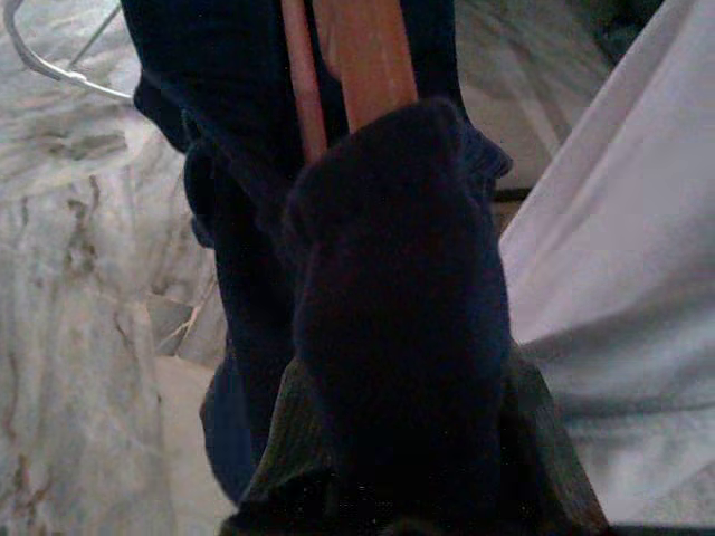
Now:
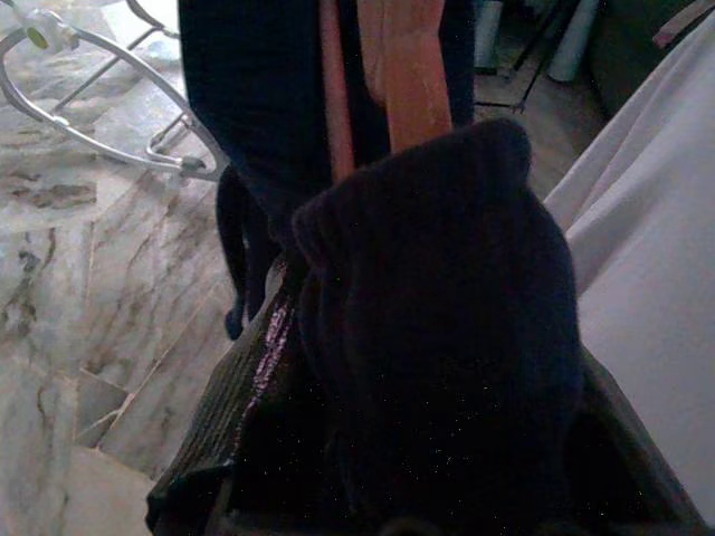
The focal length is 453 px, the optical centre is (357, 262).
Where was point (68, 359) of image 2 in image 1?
[133, 285]
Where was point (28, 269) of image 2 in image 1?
[79, 215]
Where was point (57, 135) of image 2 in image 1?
[76, 93]
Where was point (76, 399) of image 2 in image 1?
[148, 318]
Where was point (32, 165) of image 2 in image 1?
[60, 123]
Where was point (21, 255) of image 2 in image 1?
[70, 203]
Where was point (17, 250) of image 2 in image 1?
[65, 200]
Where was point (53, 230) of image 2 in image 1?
[93, 178]
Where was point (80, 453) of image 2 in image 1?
[162, 362]
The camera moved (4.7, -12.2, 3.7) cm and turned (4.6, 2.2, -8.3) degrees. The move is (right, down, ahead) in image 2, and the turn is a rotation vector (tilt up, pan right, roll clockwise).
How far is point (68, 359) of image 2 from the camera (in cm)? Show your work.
In image 1: (133, 285)
Lens distortion: small
Corrected for the turn = (133, 285) rotated by (-4.6, -2.2, 8.3) degrees = (106, 288)
Shift in y = 288 - 359 = -71 px
Pixels from centre = 288 - 262 = 26 px
Depth = (focal length × move down - pixels from centre × move ahead) / shift = (453 × (-12.2) - 26 × 3.7) / (-71) = (-5526.6 - 96.2) / (-71) = -5622.8 / (-71) = 79.2 cm
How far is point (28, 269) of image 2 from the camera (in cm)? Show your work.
In image 1: (79, 215)
Lens distortion: small
Corrected for the turn = (79, 215) rotated by (-4.6, -2.2, 8.3) degrees = (64, 209)
Shift in y = 209 - 269 = -60 px
Pixels from centre = 209 - 262 = -53 px
Depth = (focal length × move down - pixels from centre × move ahead) / shift = (453 × (-12.2) - (-53) × 3.7) / (-60) = (-5526.6 - (-196.1)) / (-60) = -5330.5 / (-60) = 88.8 cm
